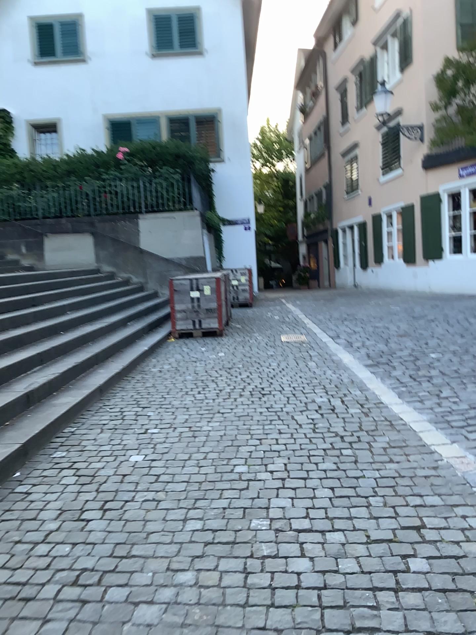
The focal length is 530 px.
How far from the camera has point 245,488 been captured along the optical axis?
9.51ft

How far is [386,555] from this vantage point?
219cm

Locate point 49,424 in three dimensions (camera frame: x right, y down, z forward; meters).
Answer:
(-1.40, 0.85, 3.93)

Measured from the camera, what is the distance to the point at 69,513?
8.80 ft

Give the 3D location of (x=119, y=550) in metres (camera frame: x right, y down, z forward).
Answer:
(-0.52, 1.06, 2.33)

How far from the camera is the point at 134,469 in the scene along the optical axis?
3.23m

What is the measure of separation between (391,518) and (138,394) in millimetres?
2932

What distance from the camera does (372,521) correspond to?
2482mm

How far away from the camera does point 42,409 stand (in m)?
4.09

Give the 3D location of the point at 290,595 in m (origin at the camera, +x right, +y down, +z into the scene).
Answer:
(0.20, 1.08, 1.99)

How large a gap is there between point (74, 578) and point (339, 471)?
1577mm

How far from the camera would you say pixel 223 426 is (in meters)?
3.99

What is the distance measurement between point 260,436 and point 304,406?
79cm

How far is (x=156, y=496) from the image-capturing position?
284cm

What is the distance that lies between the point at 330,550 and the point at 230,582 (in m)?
0.46

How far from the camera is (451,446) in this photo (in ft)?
11.0
